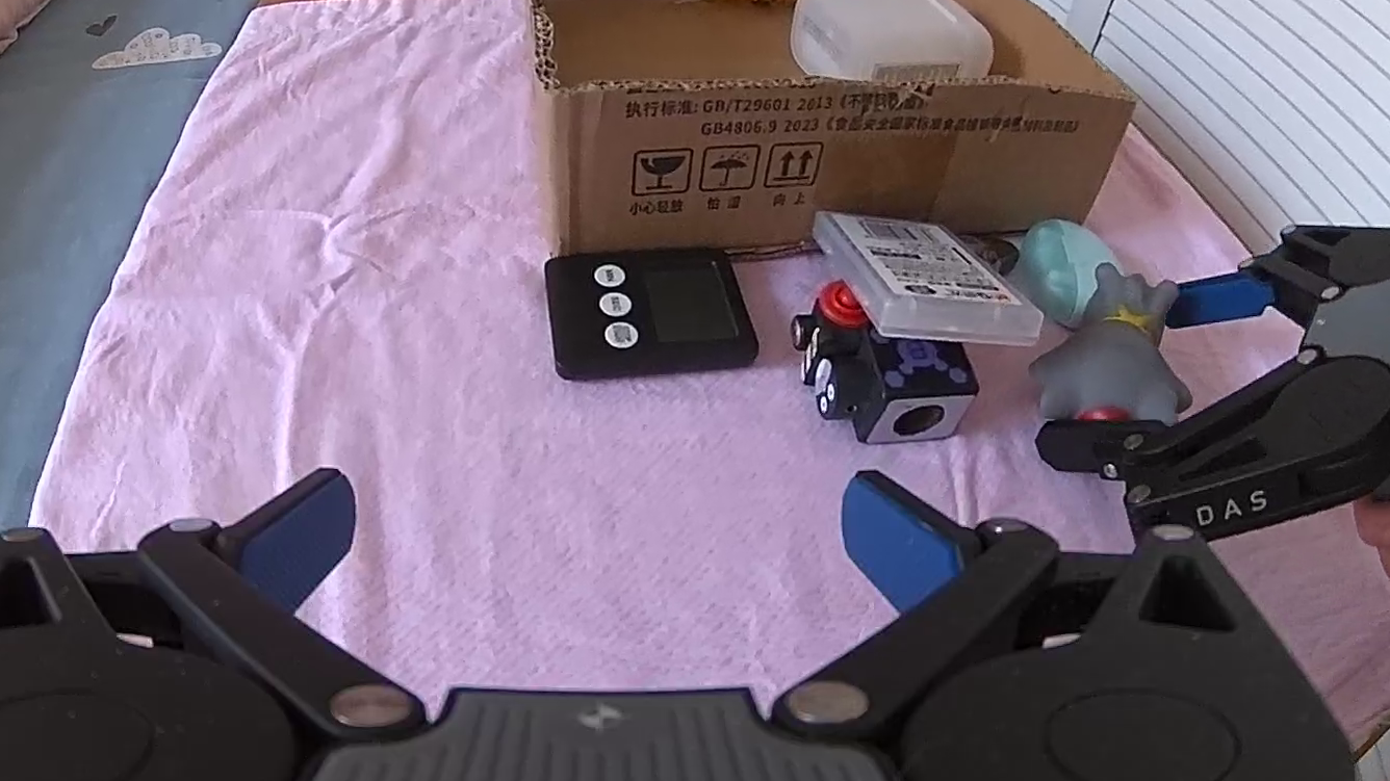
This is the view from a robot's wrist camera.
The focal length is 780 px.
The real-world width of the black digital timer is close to 68 millimeters.
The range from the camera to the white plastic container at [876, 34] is 326 millimeters.
